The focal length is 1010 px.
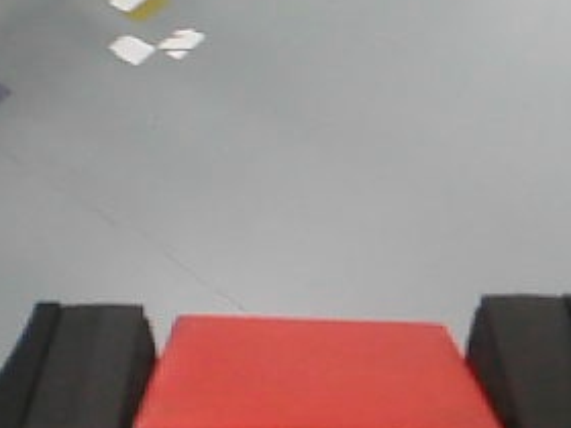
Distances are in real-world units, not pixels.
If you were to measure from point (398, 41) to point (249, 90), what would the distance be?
0.261m

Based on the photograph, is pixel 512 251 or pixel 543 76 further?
pixel 543 76

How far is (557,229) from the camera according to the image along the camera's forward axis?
53.73 inches

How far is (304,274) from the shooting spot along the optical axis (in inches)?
52.98

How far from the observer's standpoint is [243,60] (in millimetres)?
1607

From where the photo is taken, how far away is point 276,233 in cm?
138.8

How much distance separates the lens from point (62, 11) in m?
1.697

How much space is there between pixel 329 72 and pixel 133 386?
1487mm

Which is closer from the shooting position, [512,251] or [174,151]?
[512,251]

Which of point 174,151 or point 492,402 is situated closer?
point 492,402

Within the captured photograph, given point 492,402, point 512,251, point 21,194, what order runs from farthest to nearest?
point 21,194, point 512,251, point 492,402

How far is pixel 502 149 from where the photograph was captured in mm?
1453

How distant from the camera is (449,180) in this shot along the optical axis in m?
1.427

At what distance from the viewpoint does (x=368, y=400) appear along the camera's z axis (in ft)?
0.349

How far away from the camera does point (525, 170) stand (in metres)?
1.429

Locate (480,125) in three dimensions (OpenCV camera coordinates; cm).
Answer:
(28.8, -13.1, 148.2)

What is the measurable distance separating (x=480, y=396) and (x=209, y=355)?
0.100 ft

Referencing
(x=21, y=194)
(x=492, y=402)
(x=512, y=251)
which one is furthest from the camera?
(x=21, y=194)

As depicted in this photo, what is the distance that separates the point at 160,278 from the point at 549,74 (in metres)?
0.671

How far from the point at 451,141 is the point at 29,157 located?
622 millimetres

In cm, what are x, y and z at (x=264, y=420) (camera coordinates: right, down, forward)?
(-0.2, 2.0, 10.1)

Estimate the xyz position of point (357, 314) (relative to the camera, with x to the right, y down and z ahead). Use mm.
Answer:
(91, 125, 1281)

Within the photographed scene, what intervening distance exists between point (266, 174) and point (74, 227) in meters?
0.277
